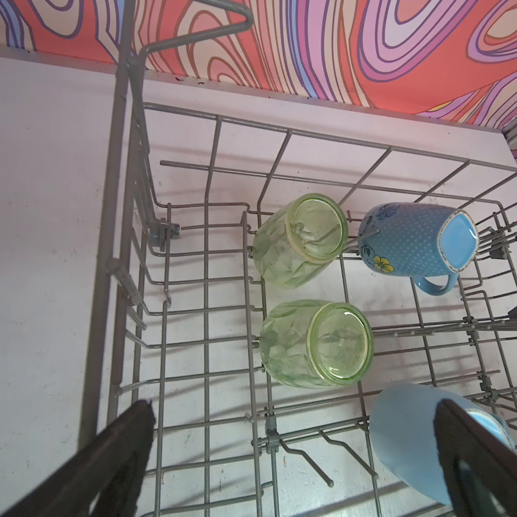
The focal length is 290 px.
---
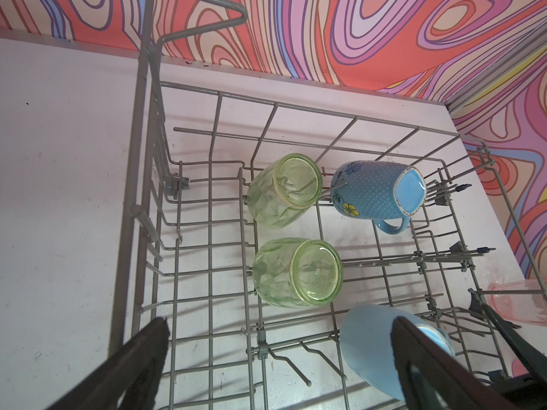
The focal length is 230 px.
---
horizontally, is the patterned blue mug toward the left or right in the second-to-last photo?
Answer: right
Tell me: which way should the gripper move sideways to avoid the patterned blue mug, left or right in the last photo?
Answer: left
